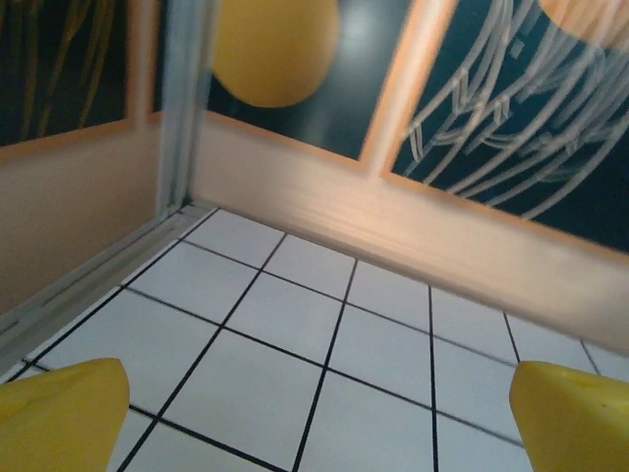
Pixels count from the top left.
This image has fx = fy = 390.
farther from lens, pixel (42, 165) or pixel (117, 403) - Pixel (42, 165)
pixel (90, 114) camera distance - 37 centimeters
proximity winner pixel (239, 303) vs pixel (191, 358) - Pixel (191, 358)
